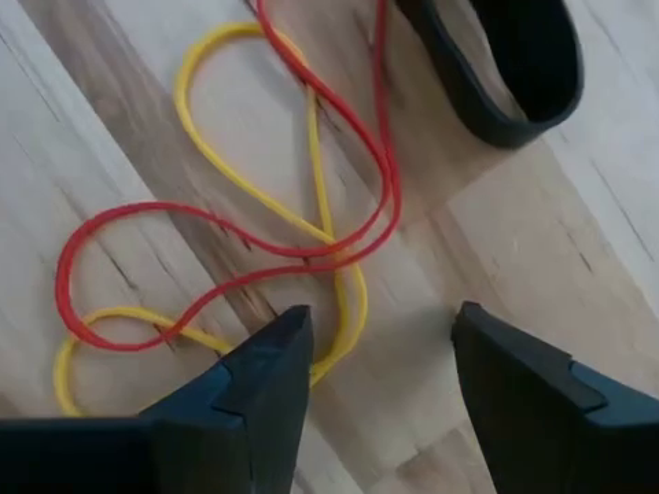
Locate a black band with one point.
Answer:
[510,69]

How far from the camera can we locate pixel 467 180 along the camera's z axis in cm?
10.9

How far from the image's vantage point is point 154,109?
10.7 cm

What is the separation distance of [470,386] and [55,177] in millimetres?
107

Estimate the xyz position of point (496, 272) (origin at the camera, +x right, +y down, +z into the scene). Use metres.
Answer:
(0.042, 0.006, 0.110)

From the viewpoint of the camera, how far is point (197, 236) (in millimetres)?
109

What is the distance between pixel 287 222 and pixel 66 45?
67 mm

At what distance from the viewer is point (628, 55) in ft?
0.353

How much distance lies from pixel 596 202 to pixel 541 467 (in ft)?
0.236

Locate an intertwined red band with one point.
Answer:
(227, 235)

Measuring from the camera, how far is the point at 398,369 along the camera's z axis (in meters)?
0.111

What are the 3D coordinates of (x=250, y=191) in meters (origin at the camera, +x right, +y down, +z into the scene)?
(-0.019, -0.013, 0.108)

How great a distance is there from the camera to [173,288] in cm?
11.0

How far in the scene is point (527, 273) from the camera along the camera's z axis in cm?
11.0

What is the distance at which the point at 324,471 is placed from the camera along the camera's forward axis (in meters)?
0.112

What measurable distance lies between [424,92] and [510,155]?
0.026 m
